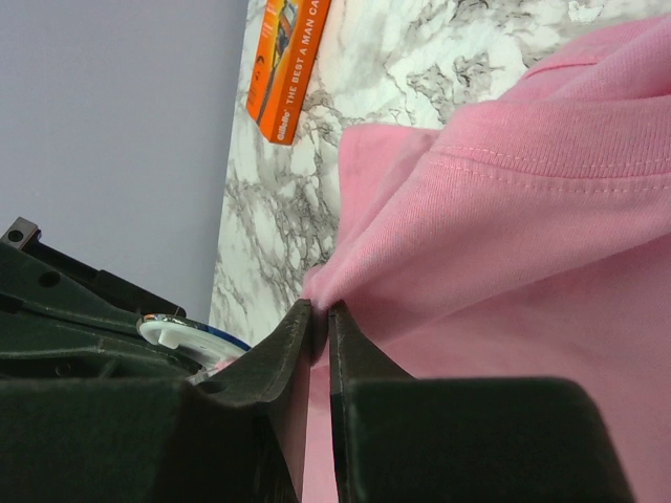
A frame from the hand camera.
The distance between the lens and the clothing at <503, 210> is 12.1 cm.
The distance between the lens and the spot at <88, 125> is 56.5 cm.
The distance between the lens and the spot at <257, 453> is 5.6 cm.
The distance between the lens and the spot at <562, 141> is 11.0 cm.
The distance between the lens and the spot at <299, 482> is 10.3 cm.
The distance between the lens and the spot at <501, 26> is 20.1 cm.
